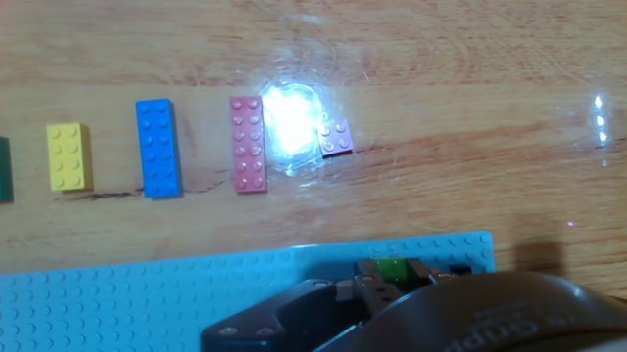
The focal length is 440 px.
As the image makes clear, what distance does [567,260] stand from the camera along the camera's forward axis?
235mm

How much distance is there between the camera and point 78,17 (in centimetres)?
22.9

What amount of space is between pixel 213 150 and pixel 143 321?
9.2cm

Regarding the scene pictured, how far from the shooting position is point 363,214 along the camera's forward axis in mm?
232

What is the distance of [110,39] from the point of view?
230 millimetres

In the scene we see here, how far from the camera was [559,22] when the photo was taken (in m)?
0.240

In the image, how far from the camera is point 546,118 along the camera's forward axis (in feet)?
0.779

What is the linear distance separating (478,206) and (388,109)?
0.070m

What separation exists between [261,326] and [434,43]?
0.600 ft

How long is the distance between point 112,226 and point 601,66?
0.271m

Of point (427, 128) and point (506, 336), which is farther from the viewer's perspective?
point (427, 128)

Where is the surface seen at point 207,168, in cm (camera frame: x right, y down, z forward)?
(-5.8, -0.5, 23.0)

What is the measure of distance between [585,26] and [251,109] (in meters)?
0.185

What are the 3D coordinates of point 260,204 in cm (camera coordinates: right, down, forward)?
(-3.1, 1.4, 23.0)

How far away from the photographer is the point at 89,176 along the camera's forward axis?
8.75 inches

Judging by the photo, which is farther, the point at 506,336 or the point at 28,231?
the point at 28,231

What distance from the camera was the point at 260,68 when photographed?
23.2 centimetres

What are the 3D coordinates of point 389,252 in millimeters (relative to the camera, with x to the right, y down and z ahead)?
(36, 39, 229)

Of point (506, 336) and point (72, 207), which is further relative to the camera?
point (72, 207)

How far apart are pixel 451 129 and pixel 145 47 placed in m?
0.165

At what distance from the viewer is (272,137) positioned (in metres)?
0.231
